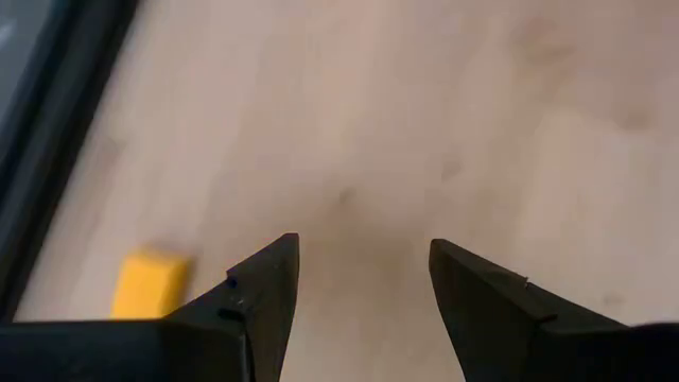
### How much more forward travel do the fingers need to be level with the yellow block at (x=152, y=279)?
3.1 cm

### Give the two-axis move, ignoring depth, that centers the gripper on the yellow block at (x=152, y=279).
9.4 cm left; 3.1 cm down

